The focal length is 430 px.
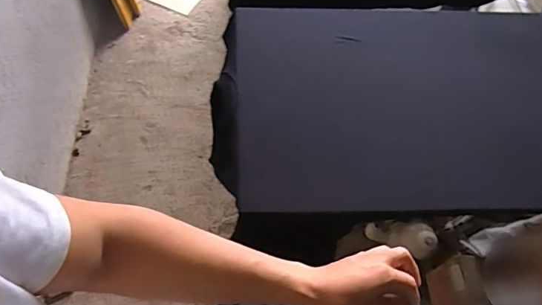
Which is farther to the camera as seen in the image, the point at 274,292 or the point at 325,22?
the point at 325,22

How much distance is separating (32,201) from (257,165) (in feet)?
1.190

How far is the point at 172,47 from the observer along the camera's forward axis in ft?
6.212

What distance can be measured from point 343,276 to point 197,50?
1.590 meters

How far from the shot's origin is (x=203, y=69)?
1831 mm

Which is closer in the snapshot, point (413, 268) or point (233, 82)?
point (413, 268)

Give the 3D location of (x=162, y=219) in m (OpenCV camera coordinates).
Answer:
(-0.106, 0.065, 0.417)

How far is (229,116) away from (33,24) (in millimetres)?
892

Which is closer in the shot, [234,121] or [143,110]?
[234,121]

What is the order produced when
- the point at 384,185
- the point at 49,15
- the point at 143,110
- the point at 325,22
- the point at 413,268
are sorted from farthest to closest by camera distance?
the point at 143,110 → the point at 49,15 → the point at 325,22 → the point at 384,185 → the point at 413,268

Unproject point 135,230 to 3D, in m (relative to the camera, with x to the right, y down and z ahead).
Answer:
(-0.127, 0.072, 0.397)

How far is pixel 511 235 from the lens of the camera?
1182mm

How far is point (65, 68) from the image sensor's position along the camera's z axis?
148.3 centimetres

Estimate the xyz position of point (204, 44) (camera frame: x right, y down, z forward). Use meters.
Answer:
(-0.304, -0.490, 1.925)

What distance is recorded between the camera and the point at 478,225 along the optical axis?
4.024 feet

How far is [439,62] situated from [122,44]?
1.464 metres

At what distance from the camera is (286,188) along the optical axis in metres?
0.609

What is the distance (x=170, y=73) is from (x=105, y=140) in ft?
1.286

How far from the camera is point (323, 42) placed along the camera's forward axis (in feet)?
2.515

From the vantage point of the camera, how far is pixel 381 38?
0.777 m

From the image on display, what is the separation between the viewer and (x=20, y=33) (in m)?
1.153

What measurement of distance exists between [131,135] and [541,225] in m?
1.372

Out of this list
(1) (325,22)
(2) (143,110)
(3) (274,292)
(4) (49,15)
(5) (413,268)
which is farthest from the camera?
(2) (143,110)
